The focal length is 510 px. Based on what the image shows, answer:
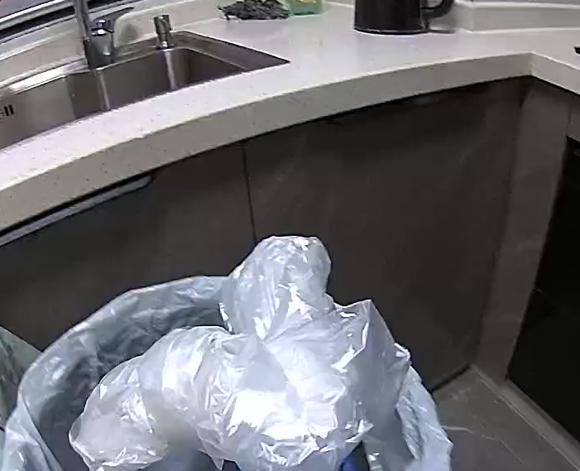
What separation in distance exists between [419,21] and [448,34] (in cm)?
5.7

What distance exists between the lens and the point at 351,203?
691 millimetres

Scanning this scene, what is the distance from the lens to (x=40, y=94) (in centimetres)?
83.7

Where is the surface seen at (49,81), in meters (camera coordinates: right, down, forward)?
(-0.431, -0.295, 0.836)

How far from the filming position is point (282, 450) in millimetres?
103

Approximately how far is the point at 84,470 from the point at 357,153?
0.496 m

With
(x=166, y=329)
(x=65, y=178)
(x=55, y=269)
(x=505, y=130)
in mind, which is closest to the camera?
(x=166, y=329)

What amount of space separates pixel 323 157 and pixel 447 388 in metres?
0.757

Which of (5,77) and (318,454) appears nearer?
(318,454)

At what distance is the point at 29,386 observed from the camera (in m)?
0.282

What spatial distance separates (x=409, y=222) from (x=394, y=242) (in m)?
0.039

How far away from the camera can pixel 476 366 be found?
45.09 inches

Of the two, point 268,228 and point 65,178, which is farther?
point 268,228

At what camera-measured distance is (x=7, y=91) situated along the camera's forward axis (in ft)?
2.666

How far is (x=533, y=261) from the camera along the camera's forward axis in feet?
2.935

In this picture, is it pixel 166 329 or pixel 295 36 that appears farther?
pixel 295 36

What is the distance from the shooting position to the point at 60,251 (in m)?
0.497

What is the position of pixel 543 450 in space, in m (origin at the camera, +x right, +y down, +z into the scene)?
(0.571, 0.459, 0.972)

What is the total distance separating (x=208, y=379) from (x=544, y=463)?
1.103 m

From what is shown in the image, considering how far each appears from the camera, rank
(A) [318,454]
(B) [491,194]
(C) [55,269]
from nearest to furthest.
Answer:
(A) [318,454] < (C) [55,269] < (B) [491,194]

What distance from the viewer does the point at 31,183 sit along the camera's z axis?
440 mm

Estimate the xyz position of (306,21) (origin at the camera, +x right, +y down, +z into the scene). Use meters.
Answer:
(0.030, -0.403, 0.906)

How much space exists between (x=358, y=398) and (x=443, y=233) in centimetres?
76.2
